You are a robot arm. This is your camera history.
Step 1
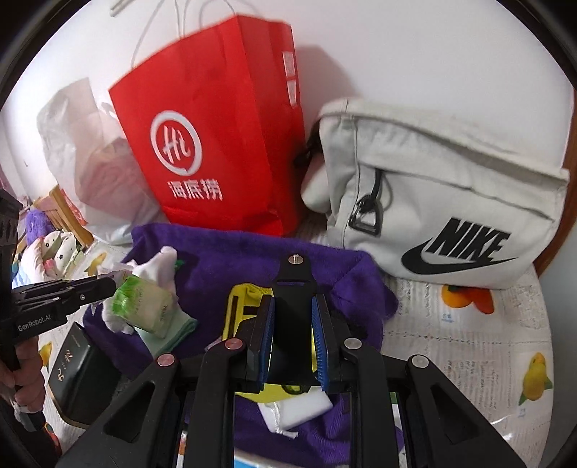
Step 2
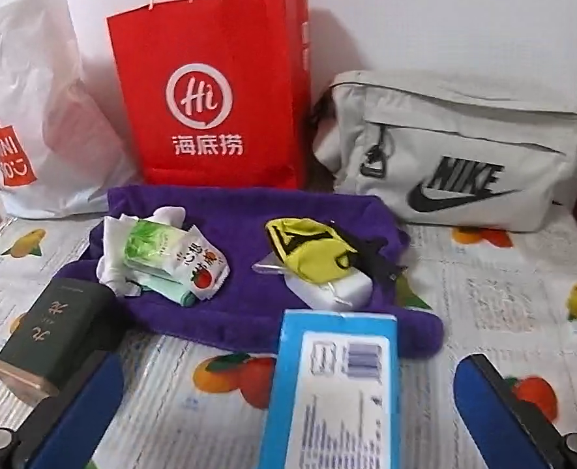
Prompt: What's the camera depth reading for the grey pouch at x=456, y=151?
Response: 42.8 cm

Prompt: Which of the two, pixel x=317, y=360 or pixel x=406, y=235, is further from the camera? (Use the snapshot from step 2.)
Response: pixel x=406, y=235

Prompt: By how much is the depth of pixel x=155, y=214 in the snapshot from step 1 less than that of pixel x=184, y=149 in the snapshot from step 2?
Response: 16.5 cm

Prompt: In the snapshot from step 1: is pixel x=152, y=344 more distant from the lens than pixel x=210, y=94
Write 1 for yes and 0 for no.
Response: 1

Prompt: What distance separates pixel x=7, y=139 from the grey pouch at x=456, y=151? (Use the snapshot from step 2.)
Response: 56.4 cm

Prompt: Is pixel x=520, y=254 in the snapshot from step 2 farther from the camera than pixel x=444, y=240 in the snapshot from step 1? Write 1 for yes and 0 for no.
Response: 1

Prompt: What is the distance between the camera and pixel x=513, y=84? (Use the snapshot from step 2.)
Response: 46.6 cm

